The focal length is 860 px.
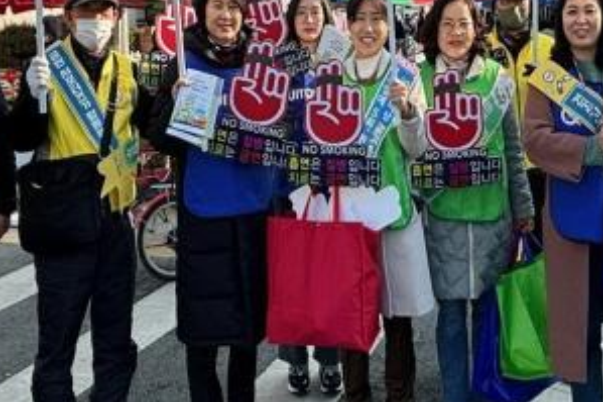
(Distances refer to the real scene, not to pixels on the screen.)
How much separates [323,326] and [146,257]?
139 inches

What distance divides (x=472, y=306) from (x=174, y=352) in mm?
2063

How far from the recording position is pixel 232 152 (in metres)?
3.56

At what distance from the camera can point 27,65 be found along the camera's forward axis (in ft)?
11.7

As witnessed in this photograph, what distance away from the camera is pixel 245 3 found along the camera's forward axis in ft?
12.6

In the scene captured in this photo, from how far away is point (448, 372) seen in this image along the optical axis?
154 inches

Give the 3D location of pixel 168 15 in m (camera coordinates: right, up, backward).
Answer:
(-1.20, 1.67, -7.68)

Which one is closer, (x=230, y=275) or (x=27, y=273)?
(x=230, y=275)

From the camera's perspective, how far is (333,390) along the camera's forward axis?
4.59 metres

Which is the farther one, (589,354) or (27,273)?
(27,273)

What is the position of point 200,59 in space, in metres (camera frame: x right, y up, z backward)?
(-0.44, 0.61, -3.70)

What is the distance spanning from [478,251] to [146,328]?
2709mm

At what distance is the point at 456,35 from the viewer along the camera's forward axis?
12.4 ft

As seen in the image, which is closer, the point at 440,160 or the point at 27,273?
the point at 440,160

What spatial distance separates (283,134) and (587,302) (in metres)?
1.43

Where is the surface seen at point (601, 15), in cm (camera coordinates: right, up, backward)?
(125, 77, -356)

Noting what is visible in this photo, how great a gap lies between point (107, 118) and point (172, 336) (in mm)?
2260

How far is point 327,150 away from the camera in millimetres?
3655

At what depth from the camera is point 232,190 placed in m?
3.65

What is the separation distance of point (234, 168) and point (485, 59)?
1257mm

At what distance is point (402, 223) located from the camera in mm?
3717
